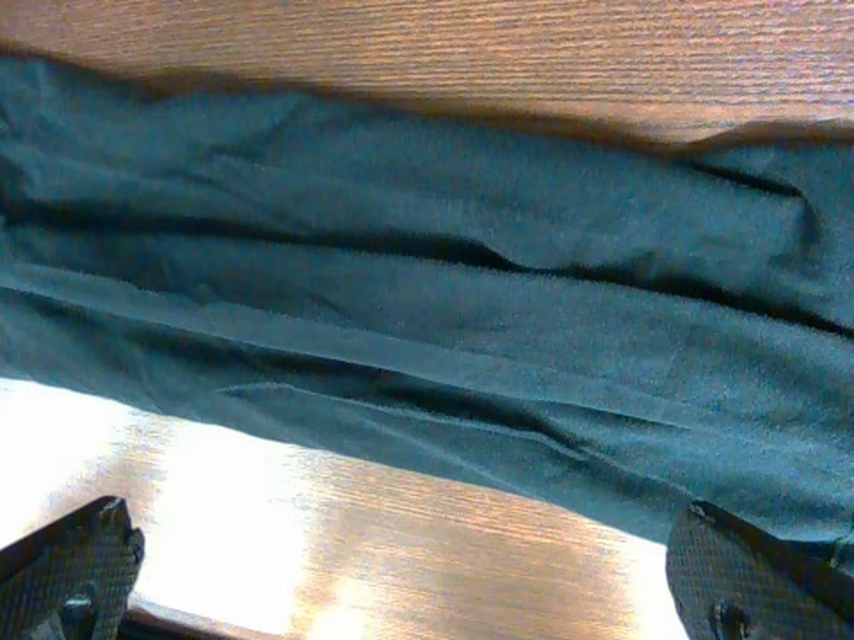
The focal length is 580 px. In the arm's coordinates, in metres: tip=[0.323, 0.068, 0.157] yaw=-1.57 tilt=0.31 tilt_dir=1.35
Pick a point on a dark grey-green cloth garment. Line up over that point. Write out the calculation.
Dark grey-green cloth garment: pixel (618, 335)
Where the gripper would land: (516, 279)
Offset right in the picture: about 0.040 m
Offset up in the picture: about -0.017 m
Picture right, in the arm's axes = (cos(yaw), sin(yaw)) = (cos(-1.57), sin(-1.57)) = (0.001, -1.000)
Picture up, in the arm's axes = (-sin(yaw), cos(yaw)) = (1.000, 0.001)
Move = offset right * picture right + offset up * picture up = 0.040 * (0.001, -1.000) + (-0.017) * (1.000, 0.001) = (-0.017, -0.040) m
New position = tip + move = (0.323, 0.068) + (-0.017, -0.040) = (0.306, 0.028) m
Distance to move = sqrt((-0.017)^2 + (-0.040)^2) = 0.043 m
Already lined up (within 0.02 m)? 0.043 >= 0.02, so no
